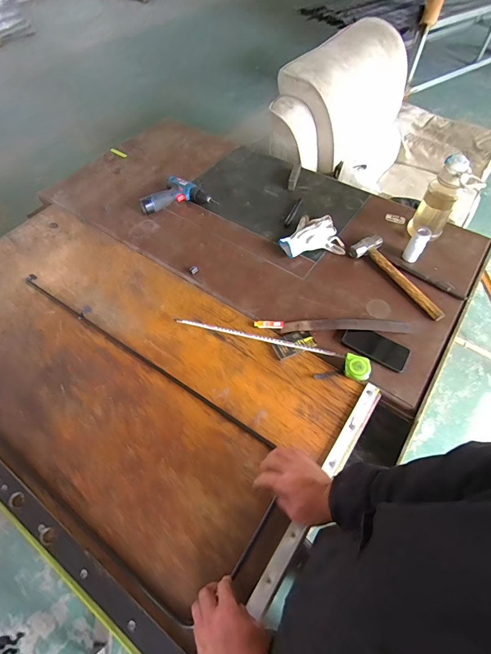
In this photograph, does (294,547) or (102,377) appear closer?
(294,547)

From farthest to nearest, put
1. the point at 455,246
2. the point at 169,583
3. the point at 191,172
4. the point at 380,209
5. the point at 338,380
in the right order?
the point at 191,172
the point at 380,209
the point at 455,246
the point at 338,380
the point at 169,583

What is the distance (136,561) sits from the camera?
608 mm

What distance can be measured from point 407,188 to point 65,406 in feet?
6.24

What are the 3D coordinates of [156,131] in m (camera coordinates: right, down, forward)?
(-0.365, -0.805, 1.374)

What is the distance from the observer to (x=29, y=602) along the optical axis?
1.18 meters

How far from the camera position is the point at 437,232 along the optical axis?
1.03 meters

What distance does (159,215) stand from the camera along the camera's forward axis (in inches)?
44.11

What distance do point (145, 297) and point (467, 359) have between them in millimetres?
1557

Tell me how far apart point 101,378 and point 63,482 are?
228 millimetres

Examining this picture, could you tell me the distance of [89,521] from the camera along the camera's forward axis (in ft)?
2.11

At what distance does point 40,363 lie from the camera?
2.724 feet

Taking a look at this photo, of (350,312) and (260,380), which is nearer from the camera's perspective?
(260,380)

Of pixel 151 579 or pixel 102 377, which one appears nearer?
pixel 151 579

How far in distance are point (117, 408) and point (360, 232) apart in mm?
896

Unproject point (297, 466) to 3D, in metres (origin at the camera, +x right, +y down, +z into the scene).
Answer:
(0.091, 0.246, 0.589)

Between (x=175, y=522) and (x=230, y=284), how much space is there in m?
0.59

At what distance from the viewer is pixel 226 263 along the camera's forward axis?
98.6 centimetres

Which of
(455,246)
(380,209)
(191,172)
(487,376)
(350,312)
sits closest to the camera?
(350,312)

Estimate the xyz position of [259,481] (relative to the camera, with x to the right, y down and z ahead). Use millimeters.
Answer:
(25, 270, 586)

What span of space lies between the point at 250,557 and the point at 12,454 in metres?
0.53

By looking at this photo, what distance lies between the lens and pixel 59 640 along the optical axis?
110.7cm

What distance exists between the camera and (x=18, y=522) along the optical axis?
2.083 feet
